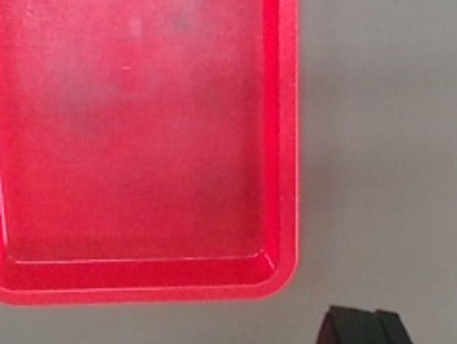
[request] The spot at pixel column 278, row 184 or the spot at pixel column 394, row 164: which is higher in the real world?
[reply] The spot at pixel column 278, row 184
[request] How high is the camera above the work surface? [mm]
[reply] 585 millimetres
